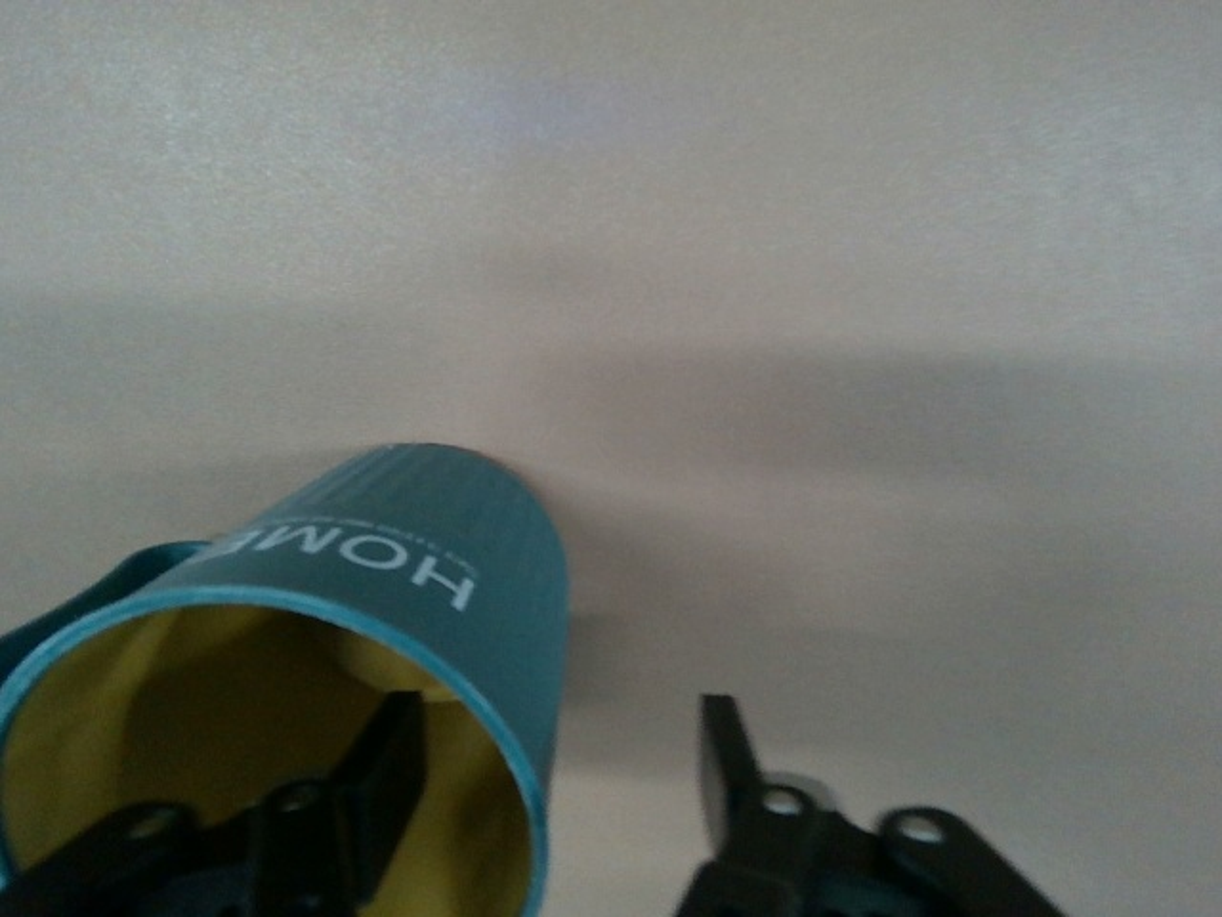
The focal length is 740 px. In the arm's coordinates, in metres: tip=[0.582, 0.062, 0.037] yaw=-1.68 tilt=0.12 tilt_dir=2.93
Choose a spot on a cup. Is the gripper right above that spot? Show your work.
Cup: at (411, 574)
Spot straight below the gripper: (567, 730)
Gap right in the image ≈ -0.022 m
Gap up in the image ≈ 0.051 m
Image right, in the arm's axes = (cos(yaw), sin(yaw)) = (cos(-1.68), sin(-1.68)) = (-0.109, -0.994)
Image up, in the arm's axes = (-sin(yaw), cos(yaw)) = (0.994, -0.109)
Move = gap right × image right + gap up × image up = -0.022 × (-0.109, -0.994) + 0.051 × (0.994, -0.109) = (0.053, 0.016) m
Target = tip + move = (0.582, 0.062) + (0.053, 0.016) = (0.635, 0.078) m
Length of the move = √(0.053² + 0.016²) = 0.055 m
Lined up (within 0.02 m)? 0.055 ≥ 0.02, so no
